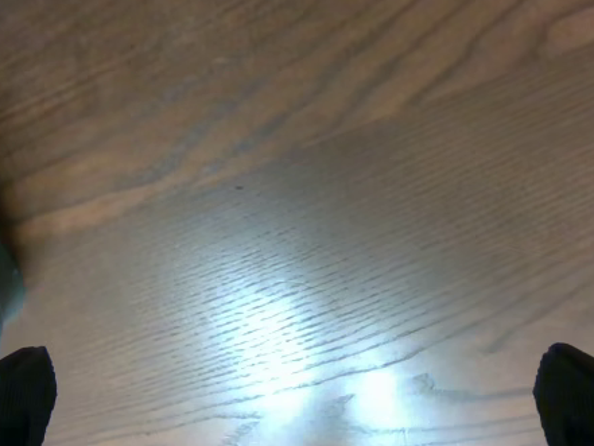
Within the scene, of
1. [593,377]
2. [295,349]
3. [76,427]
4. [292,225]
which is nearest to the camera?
[593,377]

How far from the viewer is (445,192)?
0.273 meters

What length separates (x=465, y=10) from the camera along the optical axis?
0.797 ft

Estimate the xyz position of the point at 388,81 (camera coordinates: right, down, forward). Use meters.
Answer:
(0.054, -0.083, 0.256)

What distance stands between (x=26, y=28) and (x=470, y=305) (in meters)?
0.330

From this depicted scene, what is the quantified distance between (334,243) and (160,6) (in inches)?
6.95

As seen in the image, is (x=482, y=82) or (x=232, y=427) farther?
(x=232, y=427)

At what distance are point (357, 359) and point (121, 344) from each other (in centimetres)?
17.3

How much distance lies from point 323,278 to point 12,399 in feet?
0.746

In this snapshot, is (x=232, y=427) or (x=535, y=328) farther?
(x=232, y=427)

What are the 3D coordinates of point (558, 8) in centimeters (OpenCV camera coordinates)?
(14.5, -11.9, 24.0)

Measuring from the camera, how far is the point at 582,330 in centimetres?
29.5

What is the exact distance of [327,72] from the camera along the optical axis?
0.257 metres

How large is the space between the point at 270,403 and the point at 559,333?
0.212 m

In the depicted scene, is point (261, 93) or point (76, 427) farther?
point (76, 427)

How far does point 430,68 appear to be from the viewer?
25.3 cm

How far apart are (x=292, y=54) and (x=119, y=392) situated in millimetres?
276

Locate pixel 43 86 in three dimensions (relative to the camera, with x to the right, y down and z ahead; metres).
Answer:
(-0.156, -0.084, 0.269)

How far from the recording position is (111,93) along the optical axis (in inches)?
10.56

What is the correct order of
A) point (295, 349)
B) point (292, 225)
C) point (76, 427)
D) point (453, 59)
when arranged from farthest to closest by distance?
point (76, 427) → point (295, 349) → point (292, 225) → point (453, 59)

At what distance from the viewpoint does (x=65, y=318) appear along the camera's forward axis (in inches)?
12.46

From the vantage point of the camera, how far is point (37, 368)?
87mm

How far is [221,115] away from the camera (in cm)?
26.8
